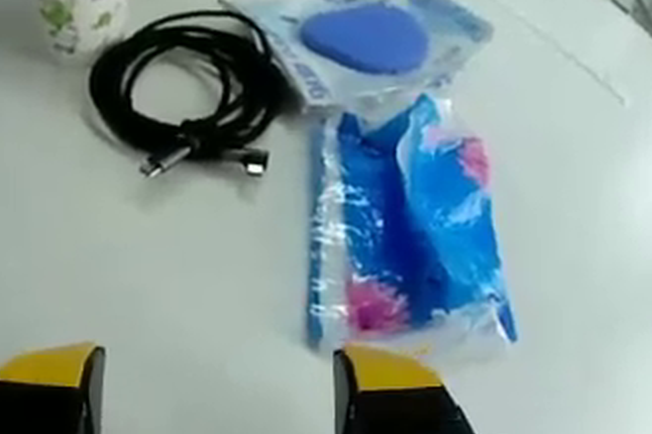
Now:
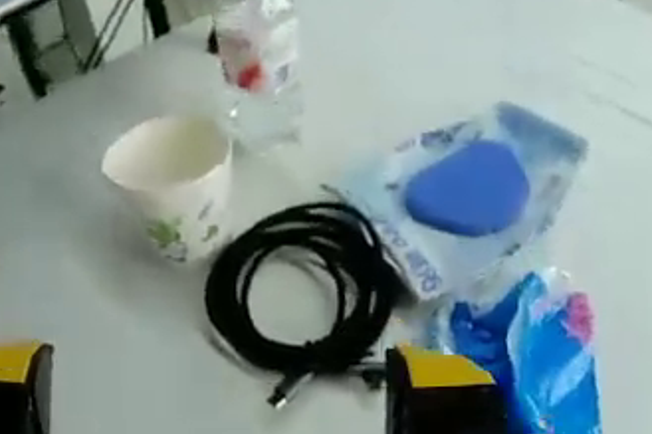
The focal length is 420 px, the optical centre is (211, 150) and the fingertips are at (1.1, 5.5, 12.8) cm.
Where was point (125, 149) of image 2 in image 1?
out of view
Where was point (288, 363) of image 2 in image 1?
[165, 145]
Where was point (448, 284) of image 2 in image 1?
[338, 98]
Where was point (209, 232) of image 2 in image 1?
[101, 20]
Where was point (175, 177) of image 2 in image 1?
out of view
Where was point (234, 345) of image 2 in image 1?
[112, 125]
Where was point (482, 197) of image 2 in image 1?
[379, 44]
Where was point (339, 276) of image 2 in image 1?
[228, 81]
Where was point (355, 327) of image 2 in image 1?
[239, 127]
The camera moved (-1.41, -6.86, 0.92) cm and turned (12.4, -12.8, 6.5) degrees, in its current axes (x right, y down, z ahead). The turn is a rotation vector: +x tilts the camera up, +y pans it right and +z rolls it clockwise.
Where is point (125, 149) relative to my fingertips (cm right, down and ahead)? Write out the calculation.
Match in image 1: out of view, so can't triangulate
Estimated depth ≈ 25.3 cm
Right of the camera = (x - centre x) · depth / focal length = (125 - 211) · 25.3 / 420 = -5.2 cm
Down from the camera = (y - centre y) · depth / focal length = (149 - 150) · 25.3 / 420 = -0.1 cm
Offset = (right, down, depth) - fingertips = (-5.2, -0.1, 25.3) - (1.1, 5.5, 12.8) = (-6.3, -5.6, 12.5) cm
If I closed now, would that point be between the fingertips? no
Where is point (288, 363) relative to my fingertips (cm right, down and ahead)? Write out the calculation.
Match in image 1: (165, 145)
Lens distortion: too large to triangulate
Estimated depth ≈ 19.2 cm
Right of the camera ≈ 3.9 cm
Down from the camera ≈ 10.8 cm
Offset = (right, down, depth) - fingertips = (3.9, 10.8, 19.2) - (1.1, 5.5, 12.8) = (2.8, 5.3, 6.4) cm
If I closed now, would that point be between the fingertips? no
